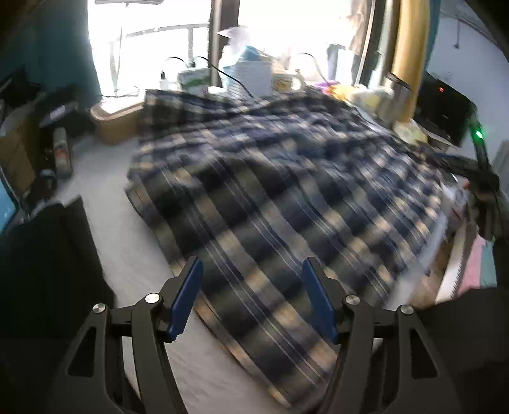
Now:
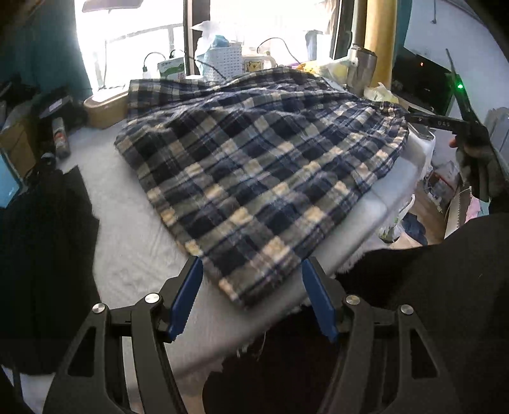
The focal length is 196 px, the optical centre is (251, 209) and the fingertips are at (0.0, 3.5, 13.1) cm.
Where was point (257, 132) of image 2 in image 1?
[301, 192]
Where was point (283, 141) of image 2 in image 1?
[329, 207]
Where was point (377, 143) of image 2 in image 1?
[416, 210]
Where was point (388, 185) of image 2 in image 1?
[422, 259]
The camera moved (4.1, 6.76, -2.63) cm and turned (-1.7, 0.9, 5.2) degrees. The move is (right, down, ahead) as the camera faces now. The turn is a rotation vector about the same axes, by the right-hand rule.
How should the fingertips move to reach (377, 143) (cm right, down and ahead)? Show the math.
Same point in image 1: (416, 210)
Lens distortion: too large to triangulate
Depth ≈ 23.0 cm
Right of the camera ≈ 18.3 cm
Down from the camera ≈ -9.7 cm
From the fingertips = (right, down, depth) − fingertips = (18.3, -9.7, 23.0) − (0.0, 3.5, 13.1) = (18.3, -13.2, 9.9) cm
Between the fingers? no
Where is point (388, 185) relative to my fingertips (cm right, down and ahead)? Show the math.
Same point in image 1: (422, 259)
Lens distortion: too large to triangulate
Depth ≈ 20.9 cm
Right of the camera ≈ 18.0 cm
Down from the camera ≈ -3.1 cm
From the fingertips = (right, down, depth) − fingertips = (18.0, -3.1, 20.9) − (0.0, 3.5, 13.1) = (18.0, -6.6, 7.8) cm
Between the fingers? no
